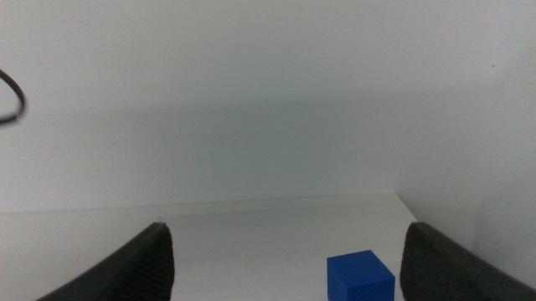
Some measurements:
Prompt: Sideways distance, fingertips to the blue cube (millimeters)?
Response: right by 76 mm

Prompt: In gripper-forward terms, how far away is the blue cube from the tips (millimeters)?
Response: 183 mm

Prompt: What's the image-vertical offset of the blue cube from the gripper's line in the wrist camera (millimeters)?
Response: down by 156 mm

